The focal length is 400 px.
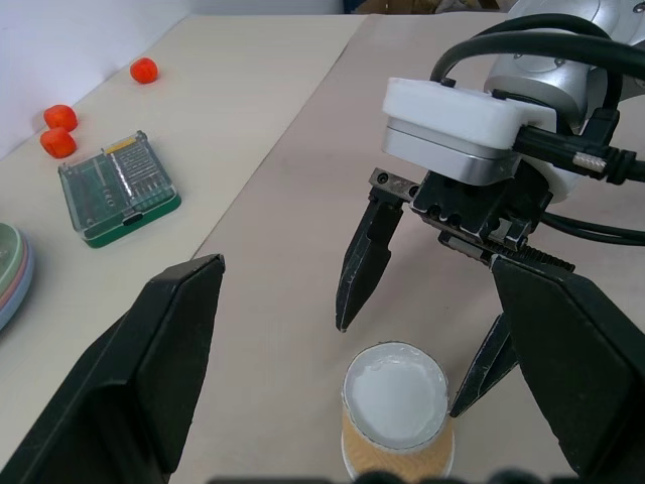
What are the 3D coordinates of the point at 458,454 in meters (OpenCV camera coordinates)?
(0.078, 0.121, 0.227)

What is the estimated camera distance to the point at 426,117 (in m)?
0.132

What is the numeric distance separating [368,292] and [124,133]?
1.597 feet

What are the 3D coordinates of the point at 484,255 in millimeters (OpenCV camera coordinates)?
(75, 5, 184)

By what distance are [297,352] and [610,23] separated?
257mm

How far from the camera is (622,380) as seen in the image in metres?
0.061

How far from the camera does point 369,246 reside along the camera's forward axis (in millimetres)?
218

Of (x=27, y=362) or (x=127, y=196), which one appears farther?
(x=127, y=196)

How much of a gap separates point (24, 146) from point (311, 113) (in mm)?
440

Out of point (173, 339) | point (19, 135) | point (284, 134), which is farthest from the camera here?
point (19, 135)

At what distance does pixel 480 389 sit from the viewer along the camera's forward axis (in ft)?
0.643

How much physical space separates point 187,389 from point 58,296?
38.0 cm

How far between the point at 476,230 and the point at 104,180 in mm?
429

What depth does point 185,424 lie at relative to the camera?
7.5cm

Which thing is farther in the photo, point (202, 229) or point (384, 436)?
point (202, 229)

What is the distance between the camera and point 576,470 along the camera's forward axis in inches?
2.63

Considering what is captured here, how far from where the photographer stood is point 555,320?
0.074m

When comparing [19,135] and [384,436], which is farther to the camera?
[19,135]

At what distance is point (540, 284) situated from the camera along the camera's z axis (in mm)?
79

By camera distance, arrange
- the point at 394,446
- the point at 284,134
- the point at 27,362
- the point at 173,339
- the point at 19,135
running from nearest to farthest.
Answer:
the point at 173,339, the point at 394,446, the point at 27,362, the point at 284,134, the point at 19,135

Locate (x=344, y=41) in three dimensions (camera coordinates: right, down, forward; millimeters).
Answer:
(34, -333, 649)

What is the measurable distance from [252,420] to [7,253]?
0.299 metres

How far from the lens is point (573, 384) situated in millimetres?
70
